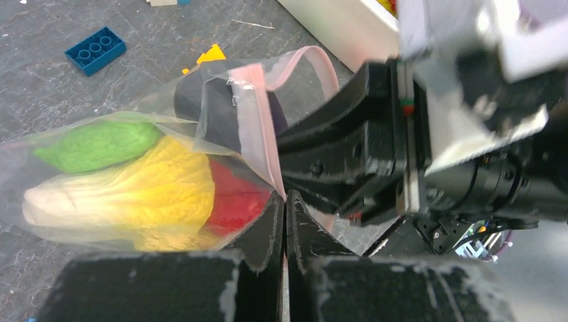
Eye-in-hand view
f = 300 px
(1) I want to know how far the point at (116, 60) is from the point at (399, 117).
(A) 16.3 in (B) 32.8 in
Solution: A
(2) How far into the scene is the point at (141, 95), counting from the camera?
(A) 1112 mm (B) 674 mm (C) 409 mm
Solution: C
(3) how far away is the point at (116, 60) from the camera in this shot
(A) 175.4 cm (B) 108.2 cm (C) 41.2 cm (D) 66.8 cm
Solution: C
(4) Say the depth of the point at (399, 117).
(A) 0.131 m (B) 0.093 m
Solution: A
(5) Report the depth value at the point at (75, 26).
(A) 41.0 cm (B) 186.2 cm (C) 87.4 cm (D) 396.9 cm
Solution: A
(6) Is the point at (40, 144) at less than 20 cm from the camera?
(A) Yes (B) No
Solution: B
